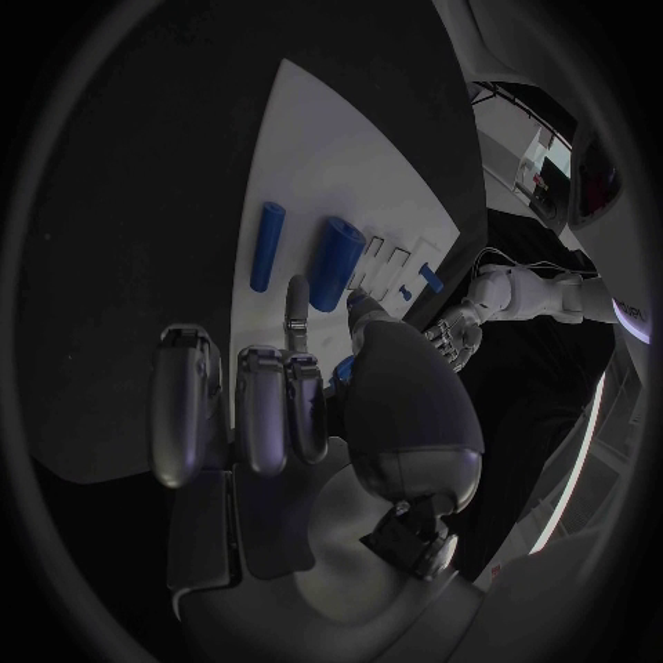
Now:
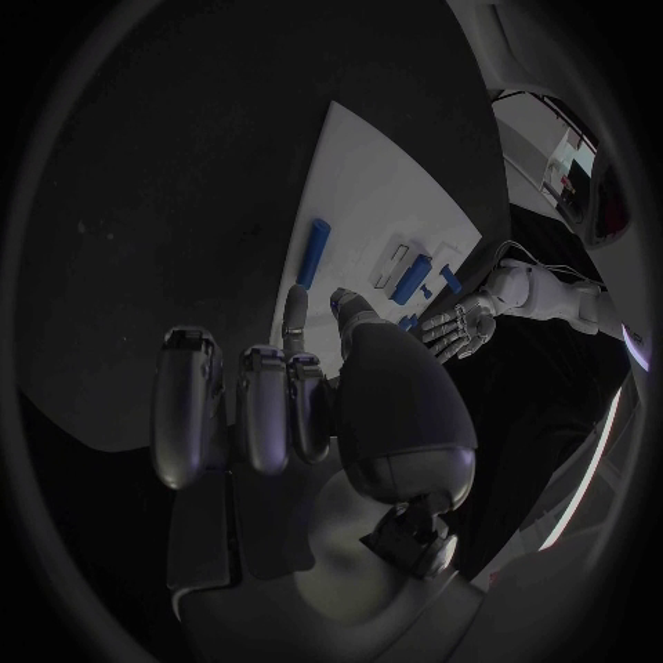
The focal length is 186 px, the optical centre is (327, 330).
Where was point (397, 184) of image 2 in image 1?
[366, 162]
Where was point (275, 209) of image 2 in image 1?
[220, 191]
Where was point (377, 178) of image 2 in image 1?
[342, 154]
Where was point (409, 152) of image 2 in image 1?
[379, 125]
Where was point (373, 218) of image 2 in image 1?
[340, 203]
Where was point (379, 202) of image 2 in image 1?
[346, 183]
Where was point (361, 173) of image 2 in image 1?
[322, 145]
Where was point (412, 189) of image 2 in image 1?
[384, 171]
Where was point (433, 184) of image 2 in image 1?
[407, 167]
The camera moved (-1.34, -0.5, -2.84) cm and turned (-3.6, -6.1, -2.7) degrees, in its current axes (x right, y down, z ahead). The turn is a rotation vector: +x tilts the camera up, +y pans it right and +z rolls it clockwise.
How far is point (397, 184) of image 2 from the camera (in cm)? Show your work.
Same point in image 1: (366, 162)
Lens distortion: too large to triangulate
Estimated depth ≈ 13.0 cm
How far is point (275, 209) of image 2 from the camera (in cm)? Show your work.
Same point in image 1: (220, 191)
Lens distortion: too large to triangulate
Estimated depth ≈ 11.5 cm
